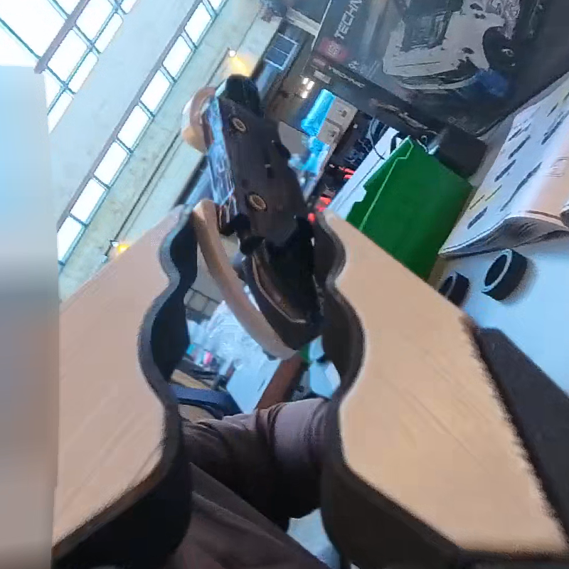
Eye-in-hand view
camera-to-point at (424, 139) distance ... 35 inches
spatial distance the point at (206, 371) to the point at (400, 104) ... 39 inches
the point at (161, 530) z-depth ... 3 inches
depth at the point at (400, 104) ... 33 inches
